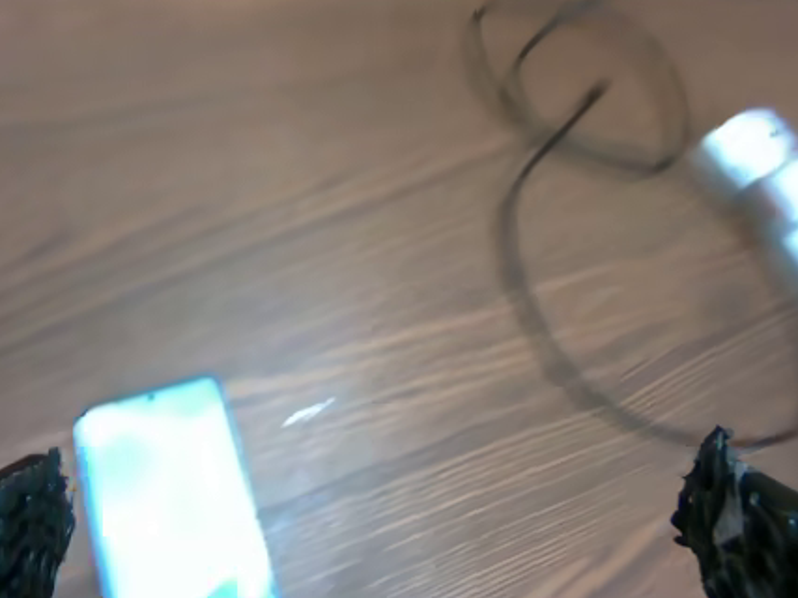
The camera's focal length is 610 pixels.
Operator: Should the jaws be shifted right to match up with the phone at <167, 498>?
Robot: no
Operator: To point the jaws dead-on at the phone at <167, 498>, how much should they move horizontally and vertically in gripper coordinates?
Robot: 9.8 cm to the left, 16.8 cm down
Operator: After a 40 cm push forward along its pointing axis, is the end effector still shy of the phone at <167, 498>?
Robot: no
